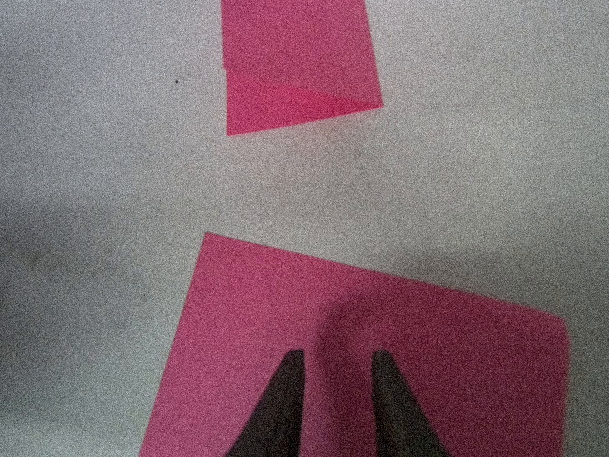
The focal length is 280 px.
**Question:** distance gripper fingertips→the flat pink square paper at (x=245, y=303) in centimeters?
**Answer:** 5 centimeters away.

